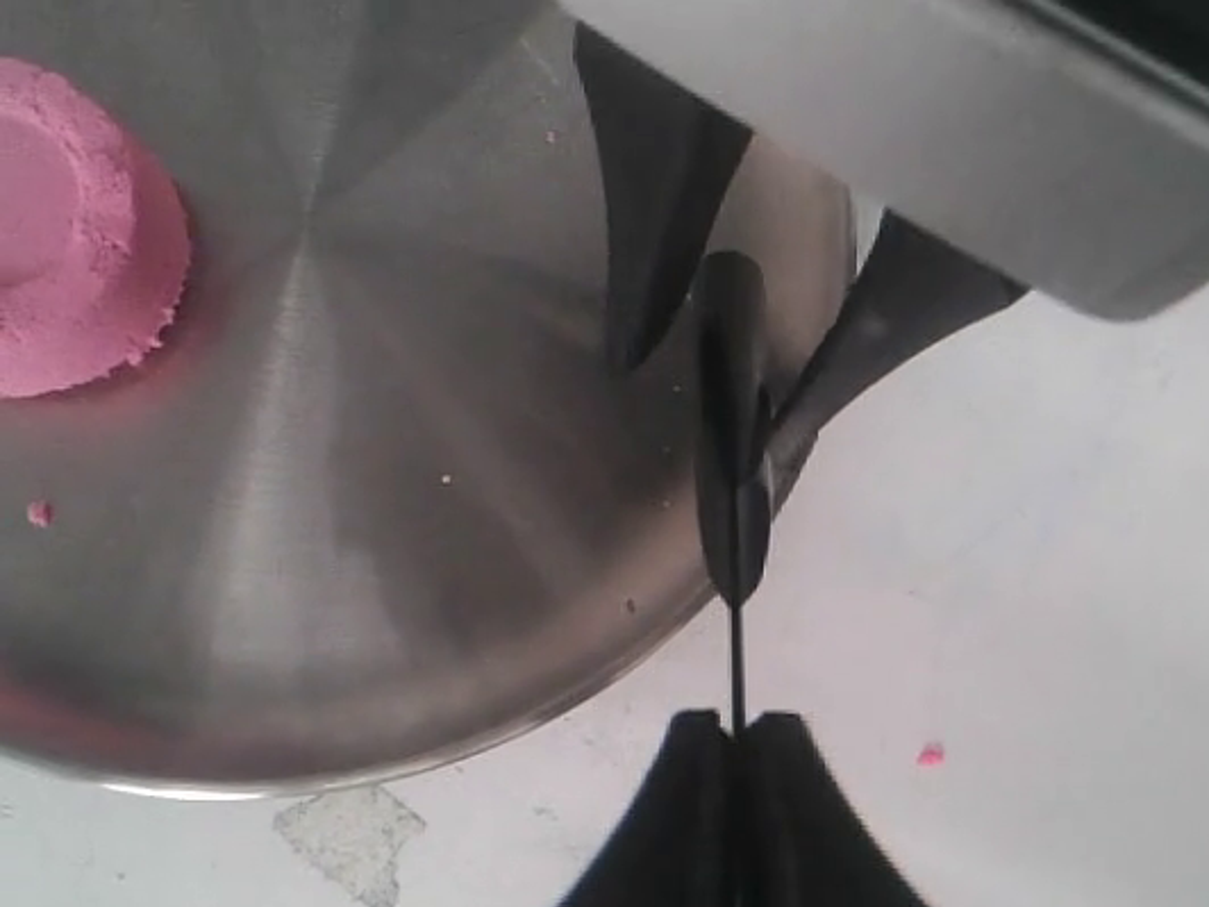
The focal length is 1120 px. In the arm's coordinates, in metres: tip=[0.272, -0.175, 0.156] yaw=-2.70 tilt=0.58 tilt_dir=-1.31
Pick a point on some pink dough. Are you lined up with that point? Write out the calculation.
Pink dough: at (94, 221)
Where the gripper would land: (661, 760)
Gap right in the picture ~ -0.118 m
Gap up in the picture ~ 0.108 m
Picture right, in the arm's axes = (cos(yaw), sin(yaw)) = (cos(-2.70), sin(-2.70)) = (-0.904, -0.427)
Picture up, in the arm's axes = (-sin(yaw), cos(yaw)) = (0.427, -0.904)
Move = gap right * picture right + gap up * picture up = -0.118 * (-0.904, -0.427) + 0.108 * (0.427, -0.904) = (0.153, -0.047) m
Target = tip + move = (0.272, -0.175) + (0.153, -0.047) = (0.425, -0.222) m
Distance to move = sqrt(0.153**2 + (-0.047)**2) = 0.160 m
Lined up (within 0.02 m)? 0.160 >= 0.02, so no
